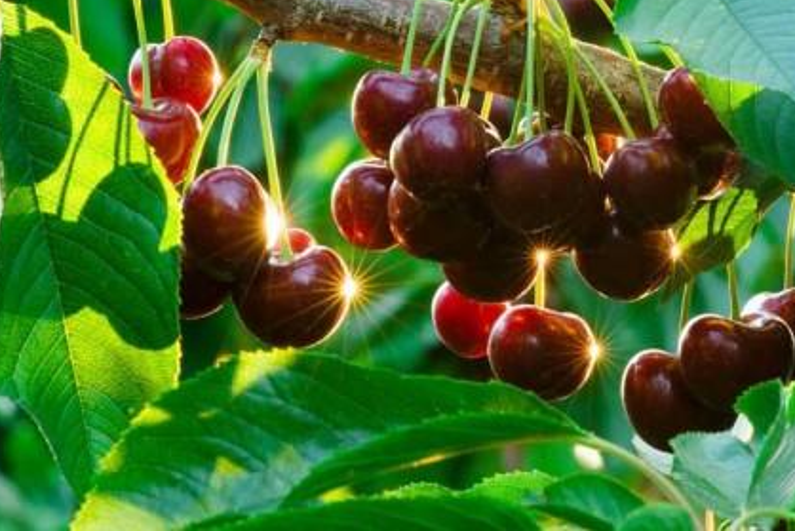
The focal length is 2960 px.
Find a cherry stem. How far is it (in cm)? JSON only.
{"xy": [141, 37], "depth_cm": 62.5}
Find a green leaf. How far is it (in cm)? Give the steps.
Pixel: (77, 252)
Edge pixels: (50, 23), (88, 484)
Apparent size = sqrt((88 - 50)**2 + (484 - 23)**2) = 463 px
True size ~ 9.0 cm
Distance = focal length * true size / apparent size = 2960 * 9.0 / 463 = 57.5 cm
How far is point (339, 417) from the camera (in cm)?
50.7
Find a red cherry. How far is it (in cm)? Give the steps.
Pixel: (295, 299)
Edge pixels: (246, 324), (347, 273)
Apparent size = sqrt((347 - 246)**2 + (324 - 273)**2) = 113 px
True size ~ 2.3 cm
Distance = focal length * true size / apparent size = 2960 * 2.3 / 113 = 60.2 cm
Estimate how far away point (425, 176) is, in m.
0.564
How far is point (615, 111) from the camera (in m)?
0.610
